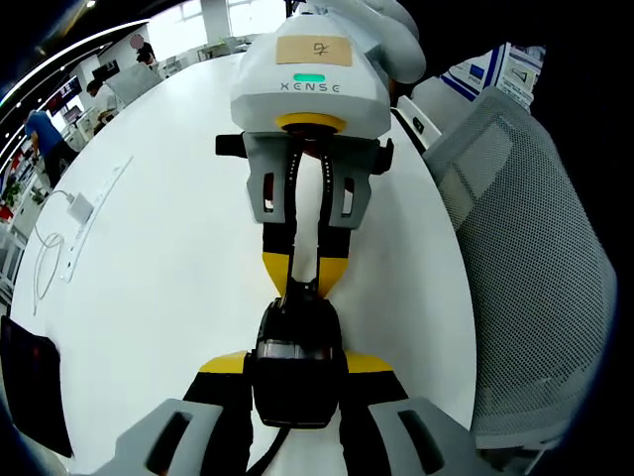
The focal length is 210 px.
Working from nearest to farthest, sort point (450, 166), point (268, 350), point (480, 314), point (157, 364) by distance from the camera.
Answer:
point (268, 350)
point (157, 364)
point (480, 314)
point (450, 166)

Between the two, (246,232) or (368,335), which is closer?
(368,335)

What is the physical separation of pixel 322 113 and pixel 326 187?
75 mm

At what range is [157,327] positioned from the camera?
16.4 centimetres

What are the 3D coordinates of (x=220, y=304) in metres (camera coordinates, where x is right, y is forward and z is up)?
(-0.077, 0.179, -0.049)

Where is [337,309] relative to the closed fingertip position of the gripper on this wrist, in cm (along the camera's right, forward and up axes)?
(2.5, 6.2, 0.7)

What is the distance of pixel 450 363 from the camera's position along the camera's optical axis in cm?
14.8

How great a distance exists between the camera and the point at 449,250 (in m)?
0.206

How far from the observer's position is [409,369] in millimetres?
150

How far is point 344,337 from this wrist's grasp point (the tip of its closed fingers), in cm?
6.1

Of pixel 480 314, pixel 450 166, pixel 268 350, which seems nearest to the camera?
pixel 268 350

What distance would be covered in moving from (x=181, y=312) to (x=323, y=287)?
0.138 meters

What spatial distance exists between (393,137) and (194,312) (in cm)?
39.5

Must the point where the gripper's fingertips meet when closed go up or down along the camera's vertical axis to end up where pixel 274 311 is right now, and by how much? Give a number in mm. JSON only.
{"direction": "up", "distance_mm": 29}

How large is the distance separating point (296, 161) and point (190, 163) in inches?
9.48

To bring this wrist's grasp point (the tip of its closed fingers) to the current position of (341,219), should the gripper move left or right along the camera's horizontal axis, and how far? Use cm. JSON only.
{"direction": "right", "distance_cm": 2.1}

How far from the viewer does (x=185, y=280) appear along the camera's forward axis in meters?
0.189

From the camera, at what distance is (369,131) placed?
79 mm

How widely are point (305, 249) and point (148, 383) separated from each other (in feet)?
0.716

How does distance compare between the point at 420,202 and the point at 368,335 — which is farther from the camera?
the point at 420,202

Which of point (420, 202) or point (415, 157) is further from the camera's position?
point (415, 157)

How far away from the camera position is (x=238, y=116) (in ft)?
0.233

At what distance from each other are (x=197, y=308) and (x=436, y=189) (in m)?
0.333

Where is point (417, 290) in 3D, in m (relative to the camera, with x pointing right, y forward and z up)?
(0.112, 0.185, -0.038)

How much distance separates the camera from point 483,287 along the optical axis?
190 mm

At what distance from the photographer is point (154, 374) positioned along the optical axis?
141mm

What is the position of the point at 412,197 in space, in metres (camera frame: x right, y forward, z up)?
(0.140, 0.242, 0.069)
